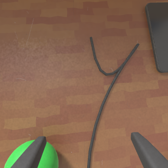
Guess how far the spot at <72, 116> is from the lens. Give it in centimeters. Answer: ~21 cm
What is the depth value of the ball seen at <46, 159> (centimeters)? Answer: ~15 cm
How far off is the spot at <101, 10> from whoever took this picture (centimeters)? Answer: ~24 cm
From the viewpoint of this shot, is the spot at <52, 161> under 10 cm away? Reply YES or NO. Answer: NO
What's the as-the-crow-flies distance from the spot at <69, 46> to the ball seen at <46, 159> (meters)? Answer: ~0.18 m
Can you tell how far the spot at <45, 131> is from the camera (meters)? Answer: ~0.20 m
